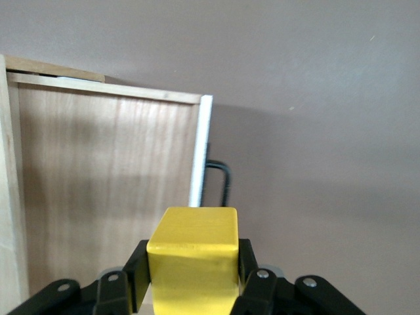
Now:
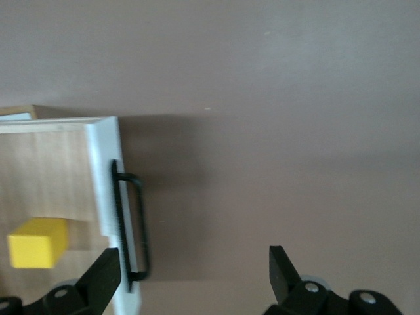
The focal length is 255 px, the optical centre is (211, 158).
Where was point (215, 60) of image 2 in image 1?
[310, 57]
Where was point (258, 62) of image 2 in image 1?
[356, 66]
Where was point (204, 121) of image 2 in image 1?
[285, 120]
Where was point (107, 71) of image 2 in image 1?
[192, 52]
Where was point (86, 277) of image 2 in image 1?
on the gripper
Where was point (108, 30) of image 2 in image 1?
[203, 9]
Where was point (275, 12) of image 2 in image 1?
[386, 15]
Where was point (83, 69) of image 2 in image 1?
[167, 46]
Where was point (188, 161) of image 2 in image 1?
[258, 160]
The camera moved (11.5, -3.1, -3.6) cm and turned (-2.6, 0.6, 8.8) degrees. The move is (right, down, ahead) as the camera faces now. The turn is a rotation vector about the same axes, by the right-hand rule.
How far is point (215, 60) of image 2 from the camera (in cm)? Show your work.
In image 1: (310, 57)
Lens distortion: small
With the camera's turn undone = (310, 57) rotated by (2.6, -0.6, -8.8) degrees = (291, 30)
Parallax in x = 291 - 215 = 76 px
Pixels from centre = 291 - 211 = 80 px
Depth = (focal length * move right - pixels from centre * move ahead) / parallax = (255 * 11.5 - 80 * (-3.6)) / 76 = (2932.5 - (-288)) / 76 = 3220.5 / 76 = 42.4 cm
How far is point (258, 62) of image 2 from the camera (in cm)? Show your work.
In image 1: (356, 66)
Lens distortion: small
With the camera's turn undone = (356, 66) rotated by (2.6, -0.6, -8.8) degrees = (338, 32)
Parallax in x = 338 - 258 = 80 px
Pixels from centre = 338 - 211 = 127 px
Depth = (focal length * move right - pixels from centre * move ahead) / parallax = (255 * 11.5 - 127 * (-3.6)) / 80 = (2932.5 - (-457.2)) / 80 = 3389.7 / 80 = 42.4 cm
